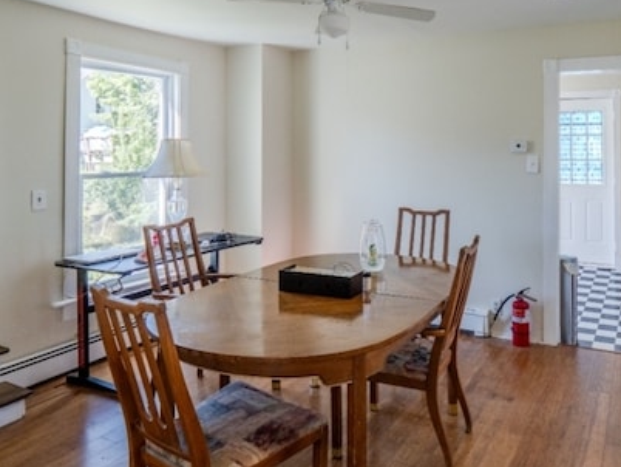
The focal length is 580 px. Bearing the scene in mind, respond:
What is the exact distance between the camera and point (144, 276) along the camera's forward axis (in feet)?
14.4

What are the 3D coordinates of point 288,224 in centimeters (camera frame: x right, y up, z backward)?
(-20, 7, -526)

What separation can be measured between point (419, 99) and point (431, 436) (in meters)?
2.85

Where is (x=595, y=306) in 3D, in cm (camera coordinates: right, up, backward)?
(270, -69, -531)

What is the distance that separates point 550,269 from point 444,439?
89.0 inches

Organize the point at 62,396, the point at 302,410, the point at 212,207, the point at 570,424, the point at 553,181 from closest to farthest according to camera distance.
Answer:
the point at 302,410 → the point at 570,424 → the point at 62,396 → the point at 553,181 → the point at 212,207

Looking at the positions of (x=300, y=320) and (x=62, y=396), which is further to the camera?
(x=62, y=396)

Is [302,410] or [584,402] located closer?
[302,410]

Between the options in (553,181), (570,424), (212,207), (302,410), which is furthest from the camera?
(212,207)

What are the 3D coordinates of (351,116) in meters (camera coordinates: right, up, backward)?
(0.36, 0.99, -5.04)

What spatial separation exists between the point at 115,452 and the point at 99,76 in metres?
2.59

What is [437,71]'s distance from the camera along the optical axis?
15.2 ft

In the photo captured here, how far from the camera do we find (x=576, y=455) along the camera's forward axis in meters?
2.57

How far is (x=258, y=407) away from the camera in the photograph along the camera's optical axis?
2085mm

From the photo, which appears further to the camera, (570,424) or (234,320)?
(570,424)

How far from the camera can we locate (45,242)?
12.2ft

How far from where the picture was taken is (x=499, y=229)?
442 centimetres

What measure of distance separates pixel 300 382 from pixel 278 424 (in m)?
1.64

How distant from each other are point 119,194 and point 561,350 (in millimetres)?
3406

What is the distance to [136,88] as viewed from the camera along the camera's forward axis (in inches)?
173

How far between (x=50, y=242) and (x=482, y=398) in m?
2.84

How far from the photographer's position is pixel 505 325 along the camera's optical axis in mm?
4387

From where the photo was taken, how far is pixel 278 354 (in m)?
1.75
